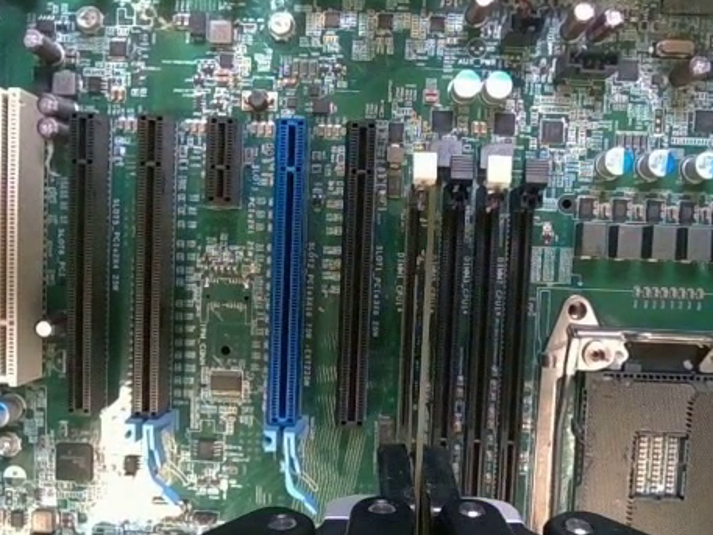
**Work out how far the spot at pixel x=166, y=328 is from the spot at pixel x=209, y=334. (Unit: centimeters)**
Around 1.3 centimeters, point to point.

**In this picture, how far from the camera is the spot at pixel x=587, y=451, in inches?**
I'd say 7.3 inches.

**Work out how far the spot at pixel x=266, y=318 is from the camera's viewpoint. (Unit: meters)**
Maybe 0.187 meters.

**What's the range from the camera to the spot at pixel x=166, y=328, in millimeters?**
About 183 millimeters.

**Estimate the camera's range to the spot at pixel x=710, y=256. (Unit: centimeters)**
Roughly 17.9 centimeters from the viewpoint.

